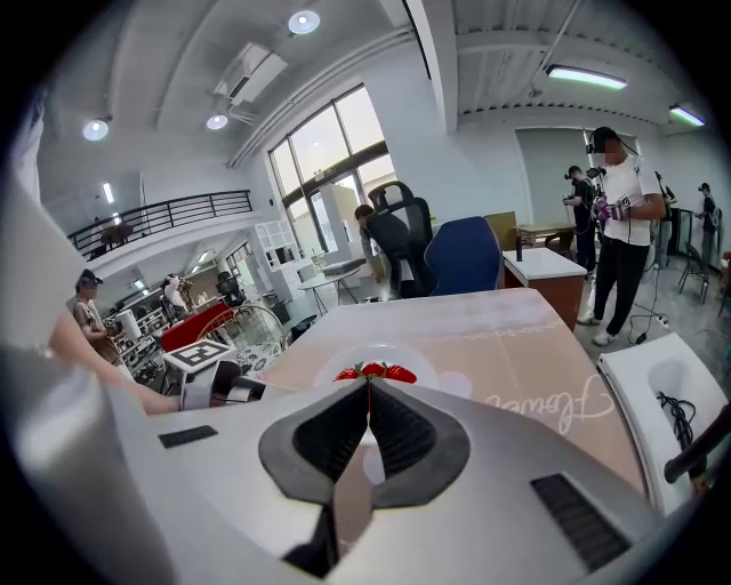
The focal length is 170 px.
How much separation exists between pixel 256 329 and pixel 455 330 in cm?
304.8

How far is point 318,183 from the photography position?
13.061 feet

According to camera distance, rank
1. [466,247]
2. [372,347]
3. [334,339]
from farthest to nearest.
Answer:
1. [466,247]
2. [334,339]
3. [372,347]

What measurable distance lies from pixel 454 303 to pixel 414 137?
12.407 ft

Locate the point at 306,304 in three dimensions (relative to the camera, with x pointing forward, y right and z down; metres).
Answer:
(3.129, -1.180, 0.238)

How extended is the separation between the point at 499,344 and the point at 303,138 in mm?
5805

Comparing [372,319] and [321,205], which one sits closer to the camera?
[372,319]

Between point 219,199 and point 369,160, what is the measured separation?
445.9 cm

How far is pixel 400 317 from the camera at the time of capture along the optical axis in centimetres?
43.3

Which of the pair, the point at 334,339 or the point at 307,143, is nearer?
the point at 334,339

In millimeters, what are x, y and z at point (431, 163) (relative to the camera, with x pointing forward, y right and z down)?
(2728, 1174, -2432)

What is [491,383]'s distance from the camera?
18.9 centimetres

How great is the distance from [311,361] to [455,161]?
148.70 inches

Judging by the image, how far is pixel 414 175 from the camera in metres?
2.951

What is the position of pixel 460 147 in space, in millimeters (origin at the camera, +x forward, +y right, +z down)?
(2380, 1672, -2632)

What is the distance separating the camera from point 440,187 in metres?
2.864

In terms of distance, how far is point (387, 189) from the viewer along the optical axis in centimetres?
102.3

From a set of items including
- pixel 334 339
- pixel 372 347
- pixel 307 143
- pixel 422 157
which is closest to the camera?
pixel 372 347

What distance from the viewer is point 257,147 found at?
3794mm

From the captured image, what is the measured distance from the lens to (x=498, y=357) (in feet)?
0.729

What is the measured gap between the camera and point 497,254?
744 mm

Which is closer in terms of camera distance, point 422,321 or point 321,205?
point 422,321

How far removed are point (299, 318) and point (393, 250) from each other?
2.033 meters
